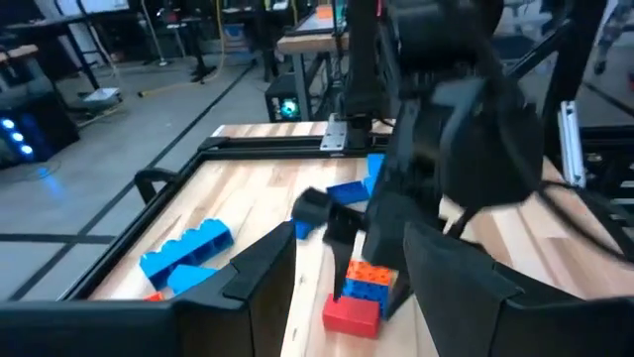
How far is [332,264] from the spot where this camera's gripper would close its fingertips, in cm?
36.1

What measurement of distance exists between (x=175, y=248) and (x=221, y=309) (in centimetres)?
47.5

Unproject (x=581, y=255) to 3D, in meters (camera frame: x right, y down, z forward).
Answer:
(0.344, 0.098, 0.418)

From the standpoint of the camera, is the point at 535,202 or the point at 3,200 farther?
the point at 3,200

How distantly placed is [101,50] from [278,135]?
4644mm

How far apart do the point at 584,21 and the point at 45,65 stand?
14.842ft

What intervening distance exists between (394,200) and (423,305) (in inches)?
6.36

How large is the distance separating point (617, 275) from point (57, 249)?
2411mm

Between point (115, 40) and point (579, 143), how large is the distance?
18.204 ft

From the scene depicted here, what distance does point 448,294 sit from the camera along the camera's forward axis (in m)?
0.077

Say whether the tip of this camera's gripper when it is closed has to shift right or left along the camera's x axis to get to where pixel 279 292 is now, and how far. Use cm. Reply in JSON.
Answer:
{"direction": "left", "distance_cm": 2.0}

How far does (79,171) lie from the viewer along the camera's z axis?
262.3 cm

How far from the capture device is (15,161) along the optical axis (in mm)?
2826

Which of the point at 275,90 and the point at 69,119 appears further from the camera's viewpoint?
the point at 69,119

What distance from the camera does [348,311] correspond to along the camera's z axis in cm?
35.9

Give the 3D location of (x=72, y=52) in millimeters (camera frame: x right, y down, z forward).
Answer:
(-2947, -1539, 3782)

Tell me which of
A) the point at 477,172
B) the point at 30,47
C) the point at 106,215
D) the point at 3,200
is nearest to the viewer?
the point at 477,172

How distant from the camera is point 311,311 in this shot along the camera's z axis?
0.397m

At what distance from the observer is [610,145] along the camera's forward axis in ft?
1.912

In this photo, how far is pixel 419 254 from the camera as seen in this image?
93 mm

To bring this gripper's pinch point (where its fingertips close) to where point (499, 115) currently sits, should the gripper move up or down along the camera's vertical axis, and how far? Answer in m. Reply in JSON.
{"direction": "up", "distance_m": 0.055}

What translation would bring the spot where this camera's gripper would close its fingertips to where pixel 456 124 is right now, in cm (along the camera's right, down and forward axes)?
(6.5, -5.0, 6.6)

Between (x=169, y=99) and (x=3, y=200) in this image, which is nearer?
(x=3, y=200)

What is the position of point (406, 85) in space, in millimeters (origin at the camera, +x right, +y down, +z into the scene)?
(62, -68, 228)

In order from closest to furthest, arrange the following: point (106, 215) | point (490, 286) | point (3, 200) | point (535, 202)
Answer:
point (490, 286), point (535, 202), point (106, 215), point (3, 200)

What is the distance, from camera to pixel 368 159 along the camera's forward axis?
647 millimetres

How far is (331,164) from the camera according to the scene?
67.7 cm
